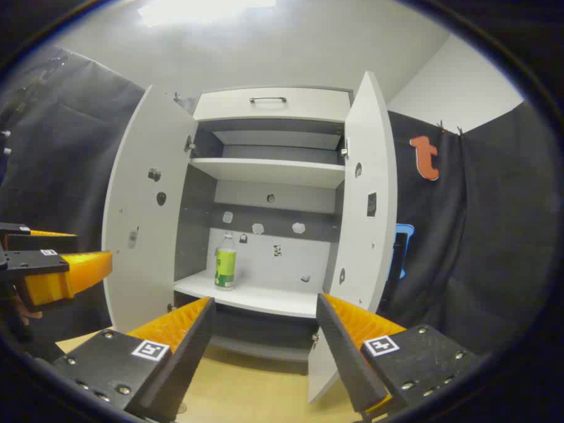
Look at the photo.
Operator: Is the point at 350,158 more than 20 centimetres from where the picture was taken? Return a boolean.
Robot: True
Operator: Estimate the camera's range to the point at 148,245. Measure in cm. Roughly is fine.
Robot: Approx. 42 centimetres.
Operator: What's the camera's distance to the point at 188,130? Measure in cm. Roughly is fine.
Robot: Approx. 53 centimetres.
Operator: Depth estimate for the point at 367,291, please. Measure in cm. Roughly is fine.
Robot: Approx. 25 centimetres.
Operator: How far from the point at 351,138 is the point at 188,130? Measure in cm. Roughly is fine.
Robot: Approx. 48 centimetres.
